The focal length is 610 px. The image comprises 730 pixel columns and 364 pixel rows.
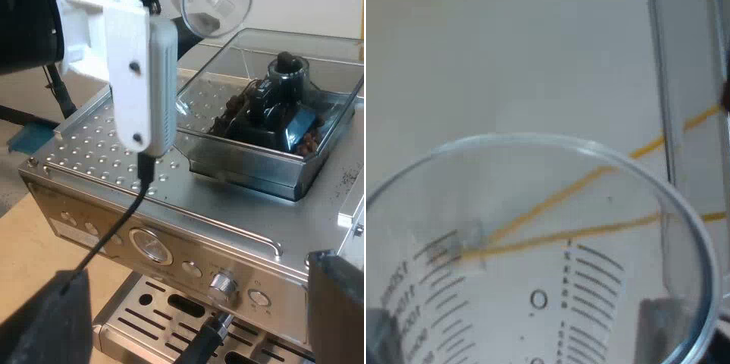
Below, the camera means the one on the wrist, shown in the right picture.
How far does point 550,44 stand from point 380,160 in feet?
0.935

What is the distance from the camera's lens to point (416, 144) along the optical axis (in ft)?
2.648

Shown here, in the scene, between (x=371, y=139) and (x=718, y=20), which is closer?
(x=371, y=139)

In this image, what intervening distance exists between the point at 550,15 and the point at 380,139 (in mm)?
291

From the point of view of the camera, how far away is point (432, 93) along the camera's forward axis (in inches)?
31.94

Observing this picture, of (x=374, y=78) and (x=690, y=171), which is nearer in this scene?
(x=374, y=78)

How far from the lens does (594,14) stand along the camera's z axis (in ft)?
2.919

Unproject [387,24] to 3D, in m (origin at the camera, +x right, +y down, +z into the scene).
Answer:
(-0.204, -0.200, 0.785)

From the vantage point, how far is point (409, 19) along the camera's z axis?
0.796m

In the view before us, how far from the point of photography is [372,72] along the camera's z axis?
780 millimetres

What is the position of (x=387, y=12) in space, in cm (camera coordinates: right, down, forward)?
(-20.4, -21.5, 78.5)

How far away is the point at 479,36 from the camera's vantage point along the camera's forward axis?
832mm

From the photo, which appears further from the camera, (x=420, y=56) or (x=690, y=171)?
(x=690, y=171)

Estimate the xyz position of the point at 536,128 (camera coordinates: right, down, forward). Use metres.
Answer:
(-0.016, -0.075, 0.868)

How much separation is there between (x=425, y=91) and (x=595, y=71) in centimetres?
24.7

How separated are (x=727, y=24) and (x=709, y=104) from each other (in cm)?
11.4

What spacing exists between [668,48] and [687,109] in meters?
0.094

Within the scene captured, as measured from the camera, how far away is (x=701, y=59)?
941 mm

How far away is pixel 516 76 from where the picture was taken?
2.799 ft

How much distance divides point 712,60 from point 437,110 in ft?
1.375

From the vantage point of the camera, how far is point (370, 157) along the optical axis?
30.89 inches
